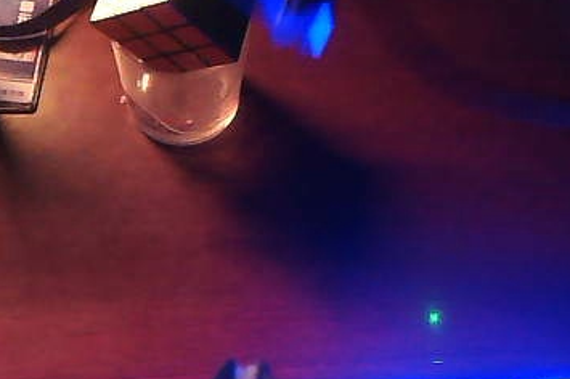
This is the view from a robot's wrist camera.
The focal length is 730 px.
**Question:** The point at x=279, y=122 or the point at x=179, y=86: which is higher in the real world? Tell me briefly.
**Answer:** Of the point at x=279, y=122 and the point at x=179, y=86, the point at x=179, y=86 is higher.

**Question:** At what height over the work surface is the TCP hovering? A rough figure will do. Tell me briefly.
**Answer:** The fingertips are 34 cm off the work surface.

